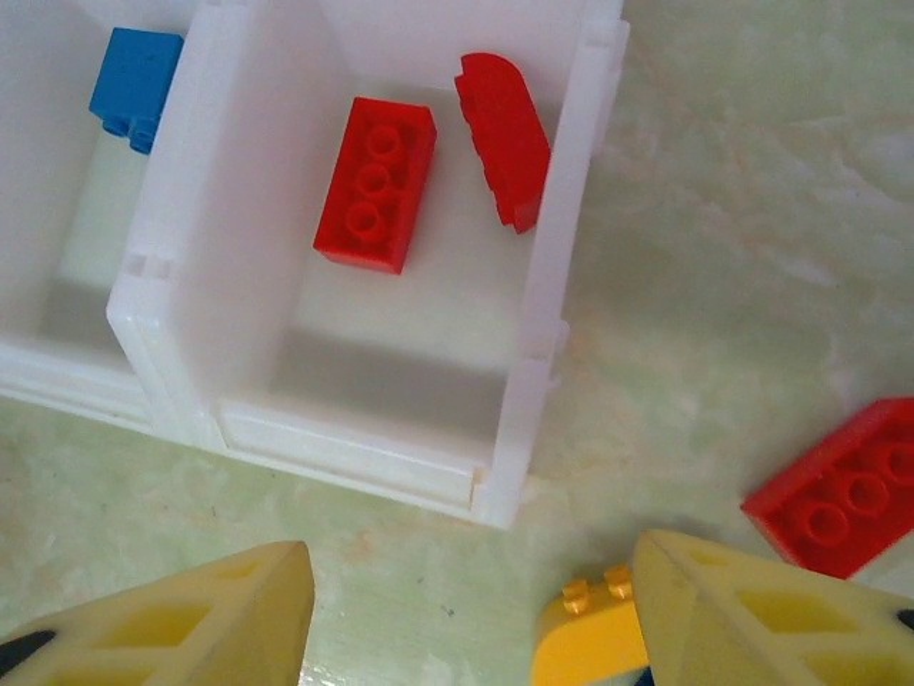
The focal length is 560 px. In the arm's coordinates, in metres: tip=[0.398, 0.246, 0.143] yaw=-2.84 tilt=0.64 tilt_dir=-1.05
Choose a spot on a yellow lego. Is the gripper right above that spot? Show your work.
Yellow lego: at (586, 646)
Spot straight below the gripper: (513, 507)
Error right in the image ~ 0.021 m
Error up in the image ~ -0.044 m
Image right, in the arm's axes = (cos(yaw), sin(yaw)) = (cos(-2.84), sin(-2.84)) = (-0.955, -0.297)
Image up, in the arm's axes = (-sin(yaw), cos(yaw)) = (0.297, -0.955)
Move = error right * image right + error up * image up = 0.021 * (-0.955, -0.297) + (-0.044) * (0.297, -0.955) = (-0.033, 0.036) m
New position = tip + move = (0.398, 0.246) + (-0.033, 0.036) = (0.365, 0.282) m
Length of the move = sqrt((-0.033)**2 + 0.036**2) = 0.049 m
Lined up (within 0.02 m)? 0.049 >= 0.02, so no
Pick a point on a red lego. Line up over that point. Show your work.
Red lego: at (843, 486)
Spot straight below the gripper: (513, 507)
Error right in the image ~ 0.107 m
Error up in the image ~ 0.004 m
Image right, in the arm's axes = (cos(yaw), sin(yaw)) = (cos(-2.84), sin(-2.84)) = (-0.955, -0.297)
Image up, in the arm's axes = (-sin(yaw), cos(yaw)) = (0.297, -0.955)
Move = error right * image right + error up * image up = 0.107 * (-0.955, -0.297) + 0.004 * (0.297, -0.955) = (-0.101, -0.036) m
New position = tip + move = (0.398, 0.246) + (-0.101, -0.036) = (0.297, 0.210) m
Length of the move = sqrt((-0.101)**2 + (-0.036)**2) = 0.107 m
Lined up before the move (within 0.02 m)? 0.107 >= 0.02, so no
